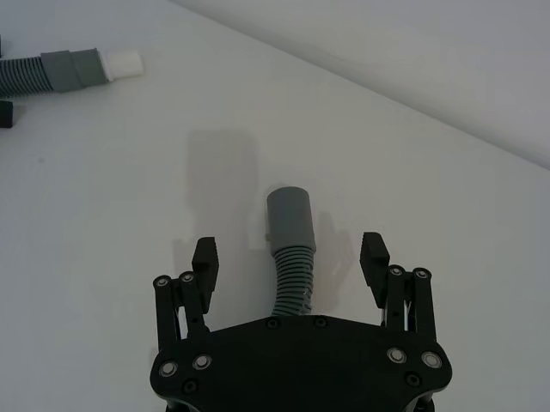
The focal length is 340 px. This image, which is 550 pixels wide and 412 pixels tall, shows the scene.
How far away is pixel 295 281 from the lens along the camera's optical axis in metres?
0.195

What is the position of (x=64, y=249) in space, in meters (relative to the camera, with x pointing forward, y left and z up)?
(0.215, 0.137, -0.028)

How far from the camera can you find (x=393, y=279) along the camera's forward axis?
0.490ft

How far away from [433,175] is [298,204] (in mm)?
127

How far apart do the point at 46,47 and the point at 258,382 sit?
0.323m

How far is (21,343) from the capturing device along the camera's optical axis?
19.0 cm

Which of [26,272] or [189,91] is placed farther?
[189,91]

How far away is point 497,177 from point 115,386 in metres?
0.314

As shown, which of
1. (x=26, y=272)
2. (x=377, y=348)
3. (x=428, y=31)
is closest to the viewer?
(x=377, y=348)

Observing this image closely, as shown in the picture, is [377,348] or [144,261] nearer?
[377,348]

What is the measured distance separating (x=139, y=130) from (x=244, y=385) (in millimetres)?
217

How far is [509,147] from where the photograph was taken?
29.9 centimetres

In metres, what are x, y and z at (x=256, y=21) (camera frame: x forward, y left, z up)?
(0.327, 0.020, 0.180)

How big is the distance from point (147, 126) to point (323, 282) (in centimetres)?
17.6

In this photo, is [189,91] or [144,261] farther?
[189,91]

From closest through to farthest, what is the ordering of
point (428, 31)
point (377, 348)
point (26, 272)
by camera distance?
point (377, 348) → point (26, 272) → point (428, 31)

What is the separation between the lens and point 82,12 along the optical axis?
11.99 inches

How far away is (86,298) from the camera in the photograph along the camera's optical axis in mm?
205

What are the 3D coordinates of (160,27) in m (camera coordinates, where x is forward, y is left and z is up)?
(0.308, 0.107, 0.165)

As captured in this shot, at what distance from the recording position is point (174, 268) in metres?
0.218

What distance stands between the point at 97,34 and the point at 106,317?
244mm

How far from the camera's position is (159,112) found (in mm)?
266

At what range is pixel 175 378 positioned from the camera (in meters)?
0.099
